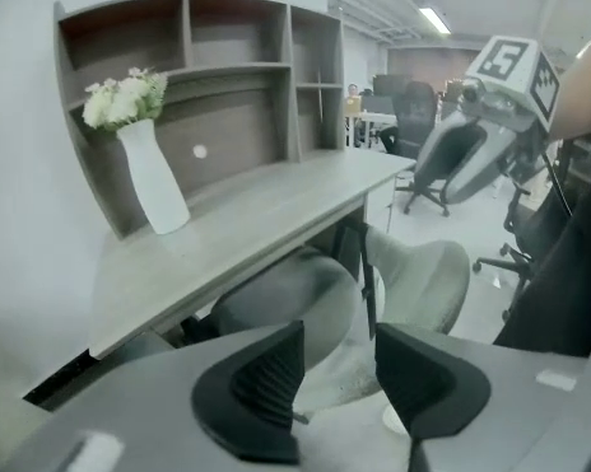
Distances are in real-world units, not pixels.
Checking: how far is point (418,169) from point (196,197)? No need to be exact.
24 inches
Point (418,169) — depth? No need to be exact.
7 inches
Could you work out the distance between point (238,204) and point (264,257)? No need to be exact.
8 inches
